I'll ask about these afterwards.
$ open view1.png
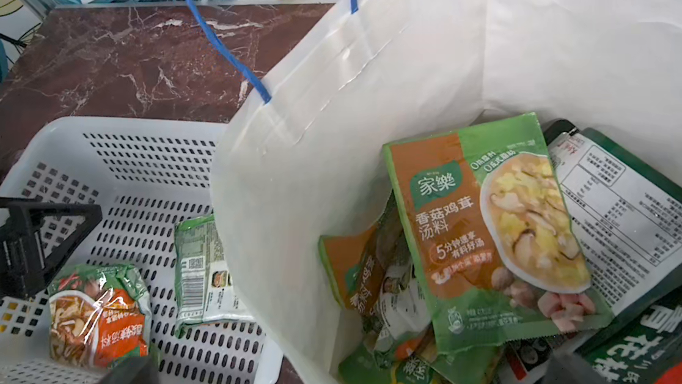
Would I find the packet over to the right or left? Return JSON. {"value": "right"}
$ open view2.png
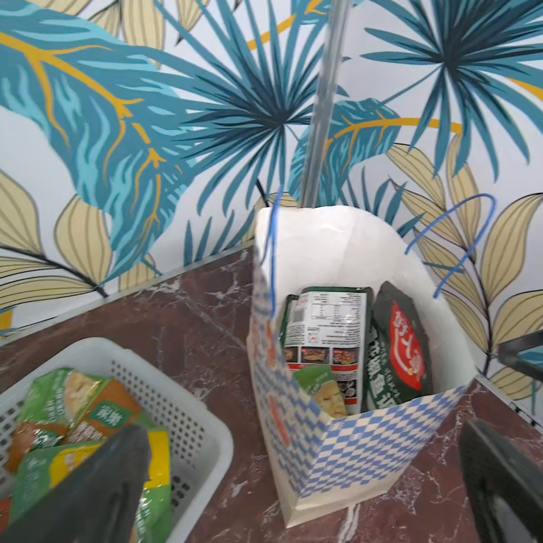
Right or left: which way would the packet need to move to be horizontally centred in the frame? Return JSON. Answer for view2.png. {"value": "right"}
